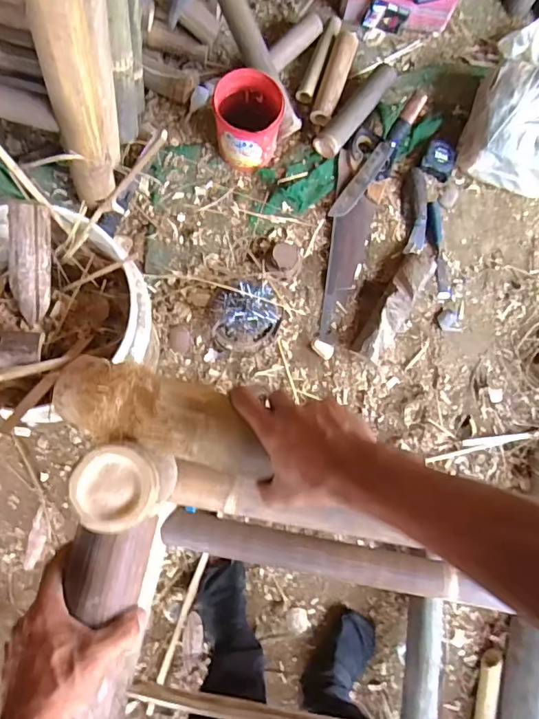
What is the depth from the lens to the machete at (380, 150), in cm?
109.7
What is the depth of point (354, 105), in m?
1.081
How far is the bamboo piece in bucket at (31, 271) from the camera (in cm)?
68.5
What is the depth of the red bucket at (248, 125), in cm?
102.8
